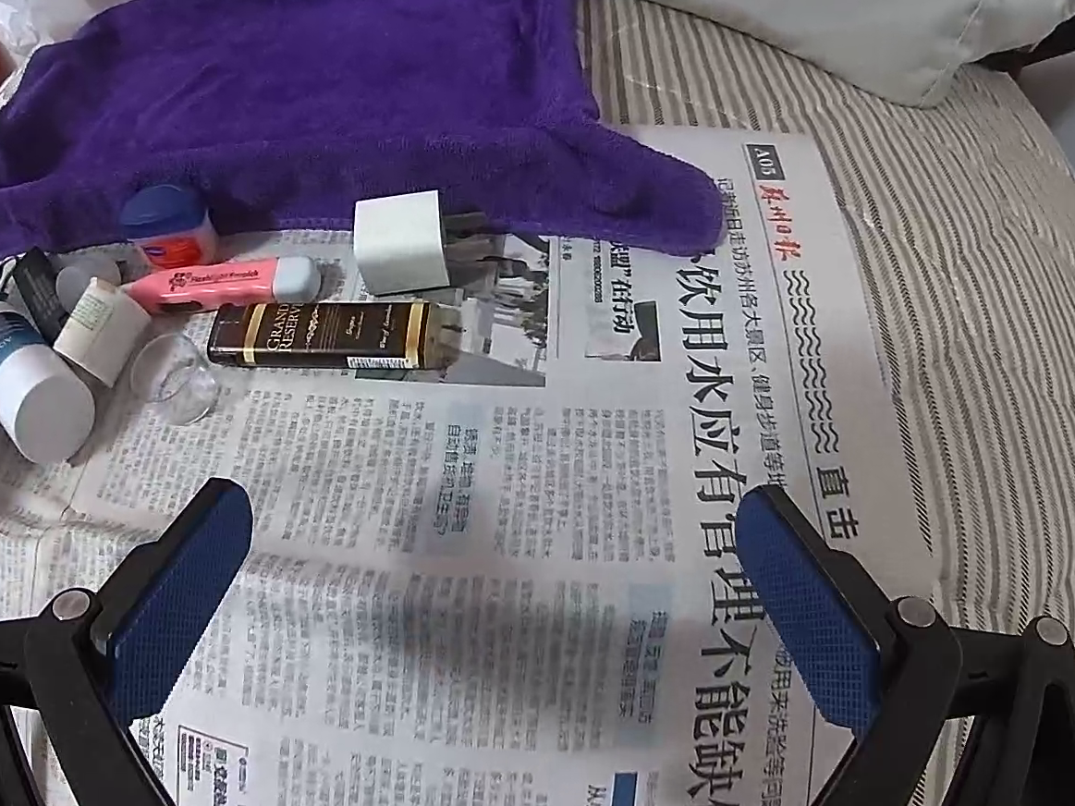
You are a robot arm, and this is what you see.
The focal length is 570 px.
### Is the white plug small enough across to fit a 2.2 inches opening?
yes

### Camera-to-purple towel range (inches)? Round it. Spell it out.
ten inches

### Straight-line distance, the pink marker at x=225, y=280 to the newspaper at x=576, y=480 (inches)? Round it. Spell it out.
five inches

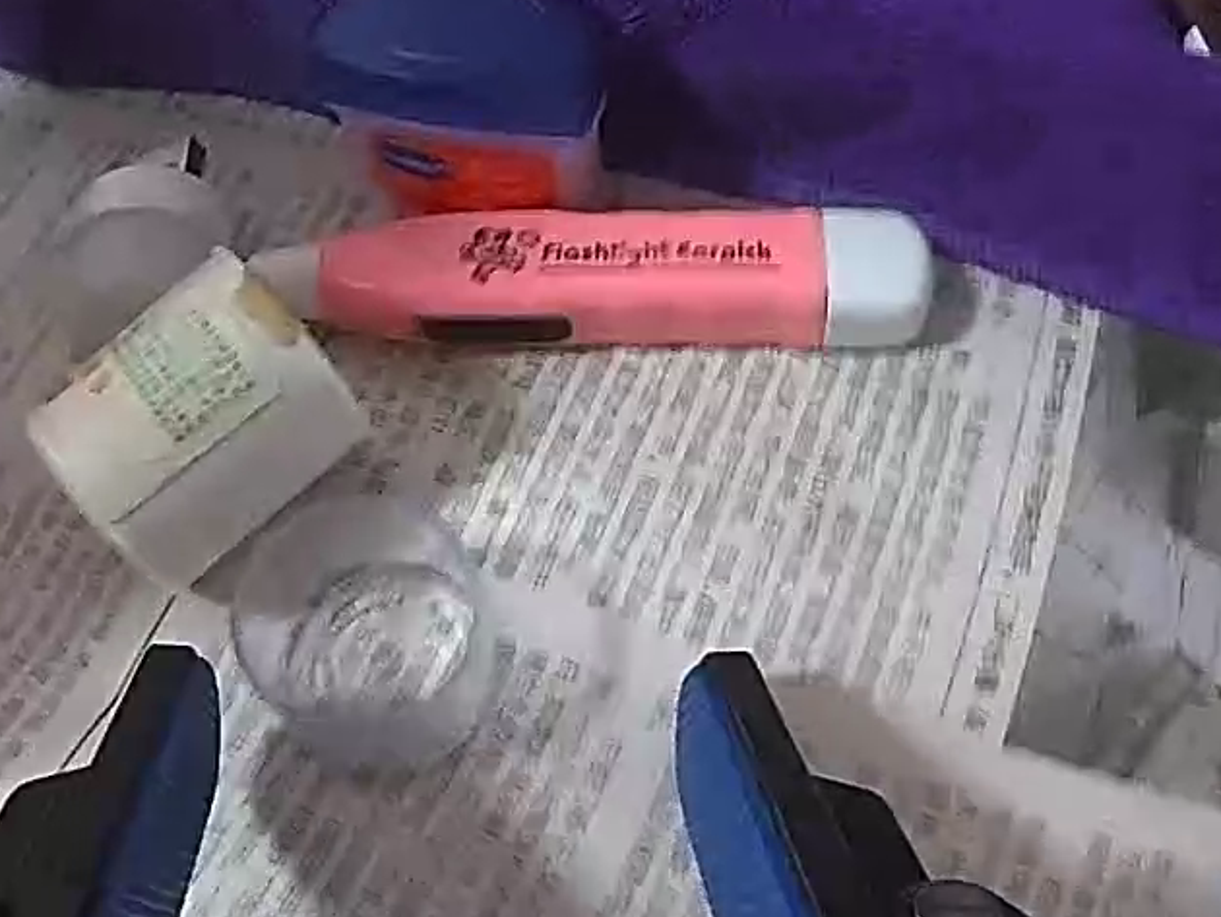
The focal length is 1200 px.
### Is the small white bottle small enough across to fit a 1.8 inches opening?
yes

### Camera-to-blue-lidded jar range (inches)? Round it. Spell it out.
five inches

### Straight-line distance, the pink highlighter at x=617, y=280 to the small white bottle at x=200, y=435 (inches)? Round it. Spell it out.
two inches

